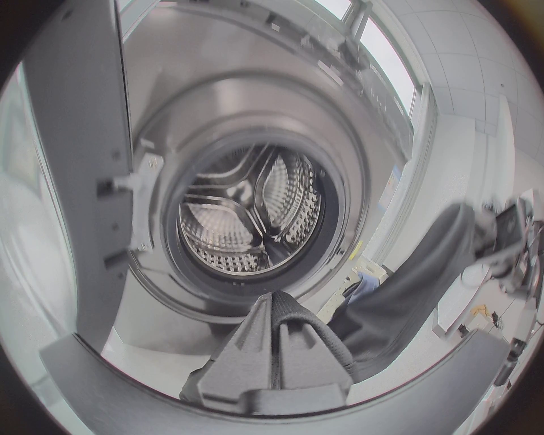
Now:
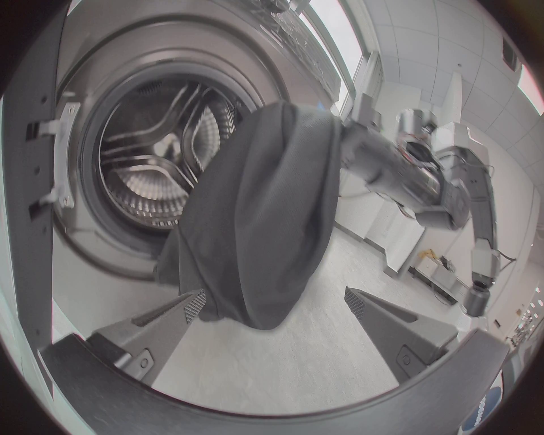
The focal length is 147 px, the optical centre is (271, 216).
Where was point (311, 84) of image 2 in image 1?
[388, 148]
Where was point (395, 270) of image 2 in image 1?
[444, 329]
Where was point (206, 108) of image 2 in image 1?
[279, 158]
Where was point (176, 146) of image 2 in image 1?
[248, 191]
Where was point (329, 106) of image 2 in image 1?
[402, 166]
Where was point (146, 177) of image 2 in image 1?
[216, 215]
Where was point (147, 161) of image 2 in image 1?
[219, 202]
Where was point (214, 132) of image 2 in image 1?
[281, 178]
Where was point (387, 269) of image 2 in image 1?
[436, 328]
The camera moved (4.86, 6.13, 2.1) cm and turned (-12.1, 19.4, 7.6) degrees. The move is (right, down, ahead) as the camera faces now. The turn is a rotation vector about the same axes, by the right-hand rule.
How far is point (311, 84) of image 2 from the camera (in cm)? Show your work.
Match in image 1: (388, 148)
Lens distortion: too large to triangulate
Depth ≈ 24.6 cm
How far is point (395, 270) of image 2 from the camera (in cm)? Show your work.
Match in image 1: (444, 329)
Lens distortion: too large to triangulate
Depth ≈ 129.5 cm
